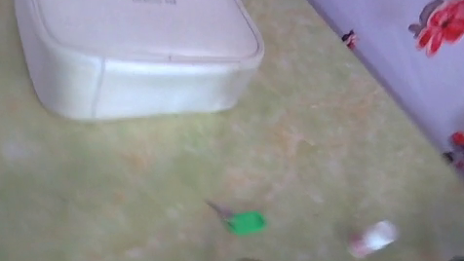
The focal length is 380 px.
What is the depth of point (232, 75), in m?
0.439
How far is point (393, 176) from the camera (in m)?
0.583
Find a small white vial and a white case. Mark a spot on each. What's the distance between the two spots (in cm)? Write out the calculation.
Small white vial: pixel (380, 234), depth ≈ 43.1 cm
White case: pixel (135, 27), depth ≈ 38.7 cm
Difference in the image plane ≈ 34.4 cm
Depth difference = 43.1 - 38.7 = 4.4 cm
Distance = √(difference in the image plane² + depth difference²) = √(34.4² + 4.4²) = 34.7 cm
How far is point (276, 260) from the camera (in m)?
0.416
